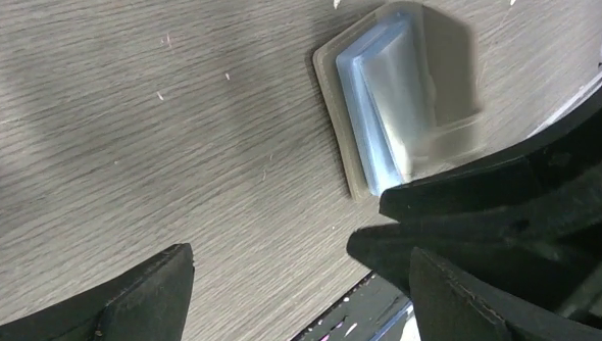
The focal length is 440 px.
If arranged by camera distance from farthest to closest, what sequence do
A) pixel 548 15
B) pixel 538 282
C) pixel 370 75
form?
1. pixel 548 15
2. pixel 370 75
3. pixel 538 282

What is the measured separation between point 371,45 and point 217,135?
0.106 metres

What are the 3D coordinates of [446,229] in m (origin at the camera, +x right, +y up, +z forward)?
(0.054, -0.022, 0.161)

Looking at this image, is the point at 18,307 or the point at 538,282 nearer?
the point at 538,282

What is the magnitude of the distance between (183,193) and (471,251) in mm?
128

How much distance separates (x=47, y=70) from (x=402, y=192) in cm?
15.6

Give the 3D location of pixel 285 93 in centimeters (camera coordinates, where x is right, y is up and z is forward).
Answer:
(-0.8, 4.0, 23.4)

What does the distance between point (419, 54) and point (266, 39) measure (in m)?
0.104

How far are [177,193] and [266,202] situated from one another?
0.055m

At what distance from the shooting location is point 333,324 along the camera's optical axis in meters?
0.310

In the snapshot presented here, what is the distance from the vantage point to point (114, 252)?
0.617 feet

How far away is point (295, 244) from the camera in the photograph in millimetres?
265

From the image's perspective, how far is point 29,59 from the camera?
153 millimetres

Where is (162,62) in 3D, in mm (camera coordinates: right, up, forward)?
(-57, 44, 186)

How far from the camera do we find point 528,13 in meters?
0.417

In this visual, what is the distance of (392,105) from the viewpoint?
0.869 ft

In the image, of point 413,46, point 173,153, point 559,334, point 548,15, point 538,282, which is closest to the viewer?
point 559,334

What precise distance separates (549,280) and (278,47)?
159 millimetres

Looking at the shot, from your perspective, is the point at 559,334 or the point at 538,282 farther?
the point at 538,282

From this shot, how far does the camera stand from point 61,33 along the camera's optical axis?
0.159 metres

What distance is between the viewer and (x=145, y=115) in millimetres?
186

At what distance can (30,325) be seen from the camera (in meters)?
0.078

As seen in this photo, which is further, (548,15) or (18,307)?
(548,15)
